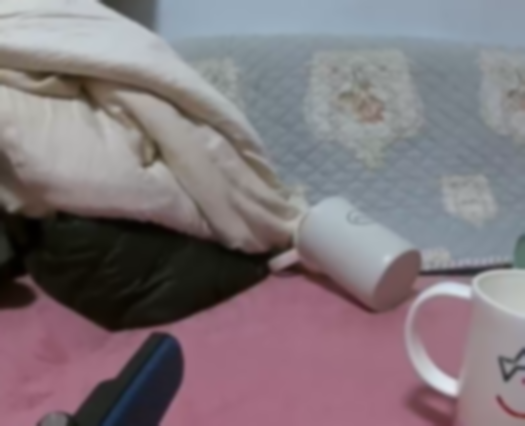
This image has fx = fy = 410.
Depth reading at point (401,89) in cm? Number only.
60.5

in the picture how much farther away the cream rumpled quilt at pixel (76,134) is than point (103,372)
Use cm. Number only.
6.2

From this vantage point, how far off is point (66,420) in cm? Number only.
7.4

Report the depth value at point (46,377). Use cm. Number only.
26.4

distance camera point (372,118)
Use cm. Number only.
61.2

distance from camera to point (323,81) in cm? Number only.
62.9

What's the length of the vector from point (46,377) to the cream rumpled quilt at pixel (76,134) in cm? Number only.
20.9

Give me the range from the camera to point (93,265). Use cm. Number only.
34.0

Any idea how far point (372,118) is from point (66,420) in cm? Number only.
61.1

